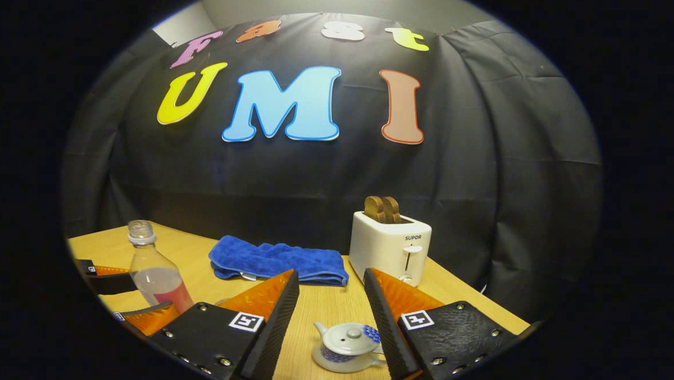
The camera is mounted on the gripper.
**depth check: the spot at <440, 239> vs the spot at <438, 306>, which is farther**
spot at <440, 239>

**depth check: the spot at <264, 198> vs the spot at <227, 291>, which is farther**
spot at <264, 198>

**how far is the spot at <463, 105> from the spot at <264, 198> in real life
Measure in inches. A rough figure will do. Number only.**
31

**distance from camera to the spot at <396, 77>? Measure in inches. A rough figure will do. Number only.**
20

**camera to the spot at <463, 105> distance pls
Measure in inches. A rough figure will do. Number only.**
20

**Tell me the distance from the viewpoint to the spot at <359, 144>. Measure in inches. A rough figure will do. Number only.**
19

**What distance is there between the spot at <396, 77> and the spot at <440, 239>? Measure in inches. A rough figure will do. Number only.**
25

